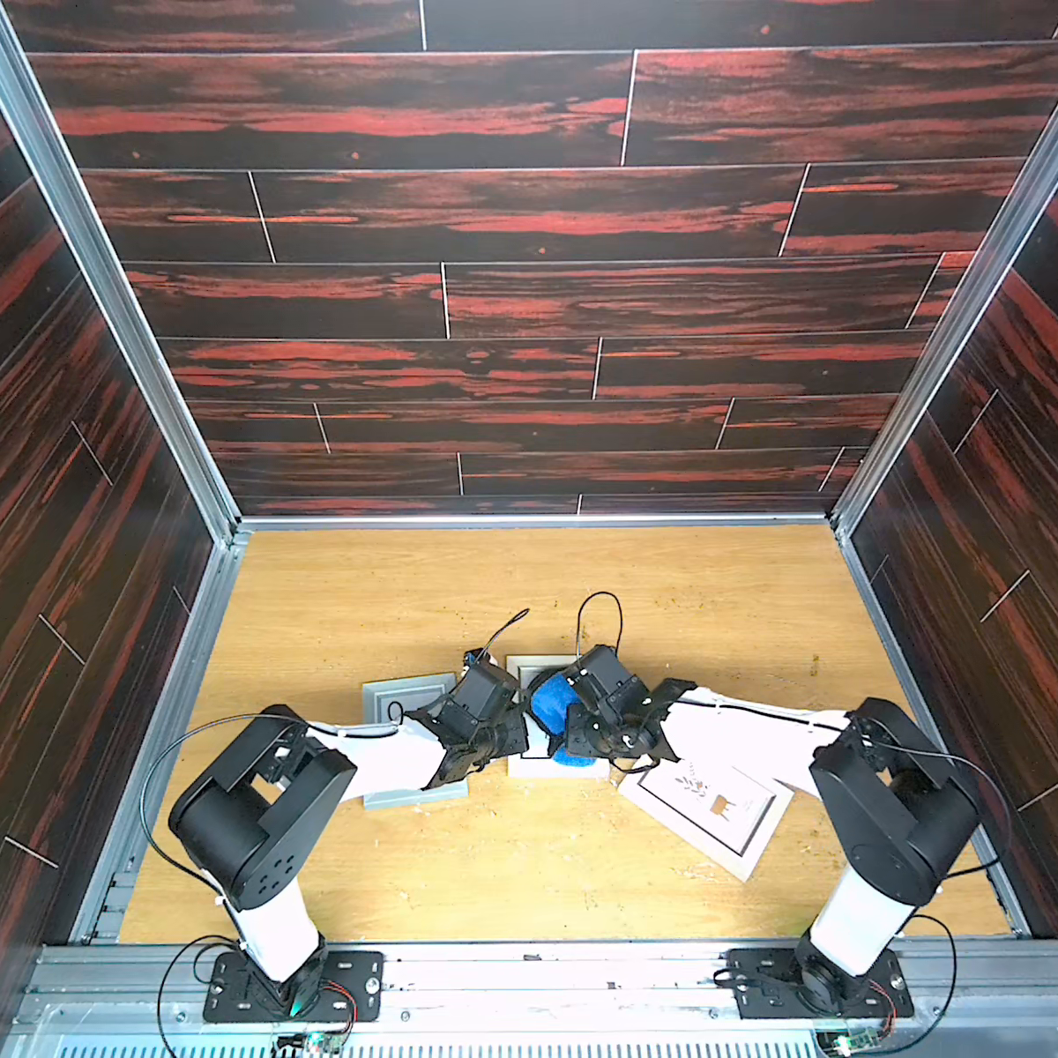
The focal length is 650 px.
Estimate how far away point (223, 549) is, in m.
1.26
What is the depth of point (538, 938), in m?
0.80
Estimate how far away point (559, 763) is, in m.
0.90
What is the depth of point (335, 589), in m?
1.13
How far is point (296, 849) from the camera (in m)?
0.48
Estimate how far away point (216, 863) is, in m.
0.47
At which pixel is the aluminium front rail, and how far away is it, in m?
(431, 997), 0.748 m
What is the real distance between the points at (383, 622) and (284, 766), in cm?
56.1
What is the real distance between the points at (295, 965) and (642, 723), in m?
0.42
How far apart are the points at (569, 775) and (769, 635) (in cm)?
42.7
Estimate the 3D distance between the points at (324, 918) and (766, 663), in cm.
74.7
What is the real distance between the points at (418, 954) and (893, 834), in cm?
57.1
